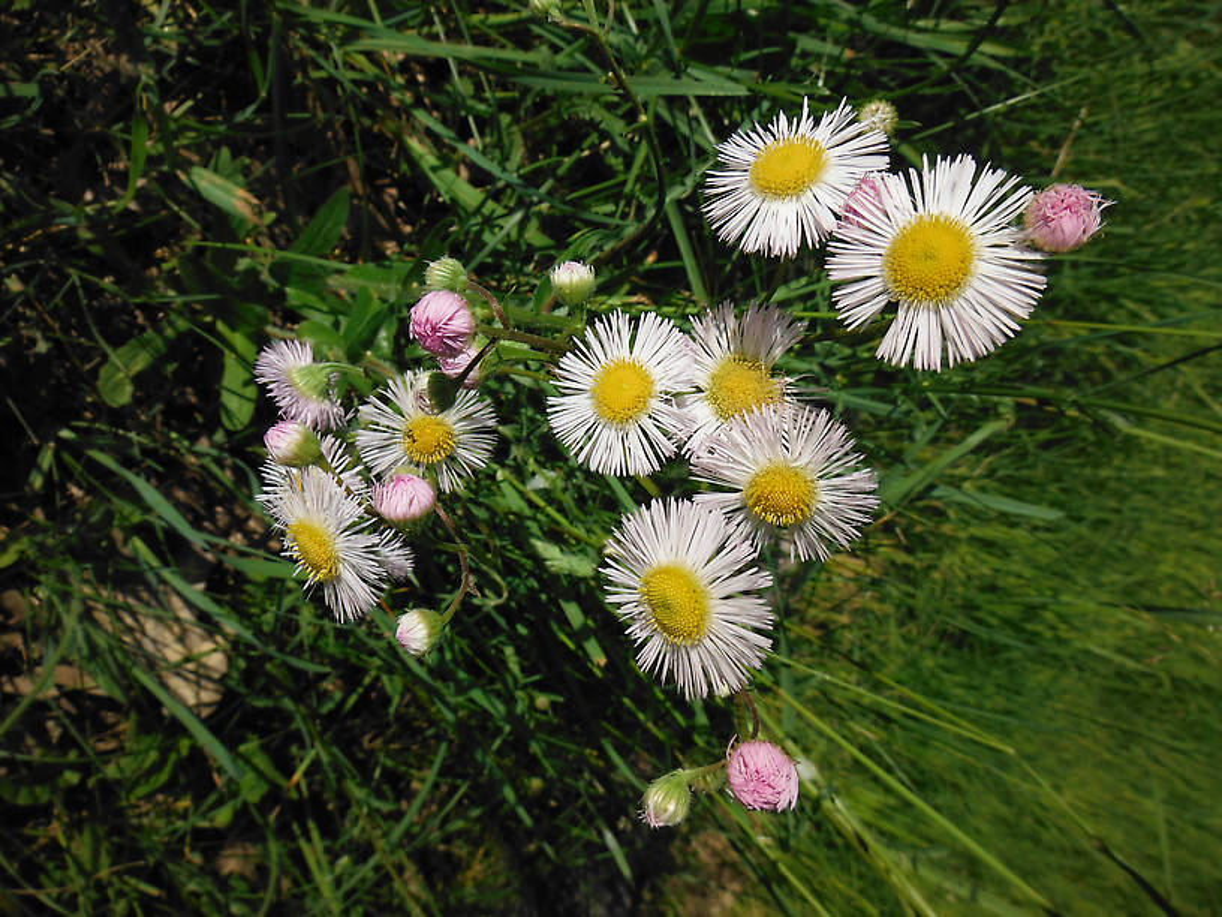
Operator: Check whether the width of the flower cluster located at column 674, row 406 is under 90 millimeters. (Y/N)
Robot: Y
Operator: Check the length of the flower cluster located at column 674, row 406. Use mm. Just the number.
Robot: 98
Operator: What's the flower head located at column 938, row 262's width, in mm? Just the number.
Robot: 23
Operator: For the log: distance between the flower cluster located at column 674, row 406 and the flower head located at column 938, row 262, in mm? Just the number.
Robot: 32
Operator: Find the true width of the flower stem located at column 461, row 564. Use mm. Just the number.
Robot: 1
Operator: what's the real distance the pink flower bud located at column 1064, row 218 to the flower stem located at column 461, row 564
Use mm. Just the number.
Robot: 72
